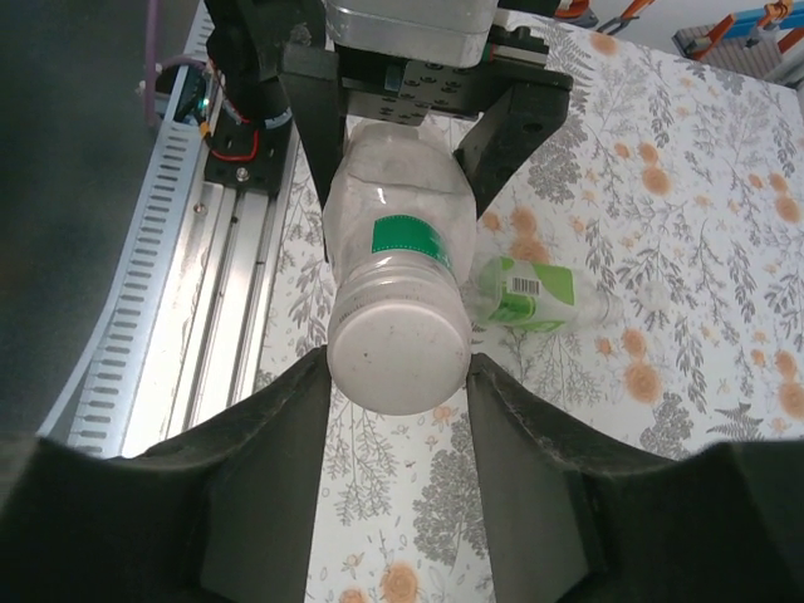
**Question:** how far is it the green label located at x=408, y=233 to the white cap located at x=400, y=329
Roughly is fine. Use a full sentence.
**Answer:** The vector from the green label located at x=408, y=233 to the white cap located at x=400, y=329 has a length of 45 mm.

**Question:** open gripper how much for the white cap located at x=400, y=329? Roughly is fine. Use a full sentence.
**Answer:** To grasp the white cap located at x=400, y=329, the gripper must open about 38 mm.

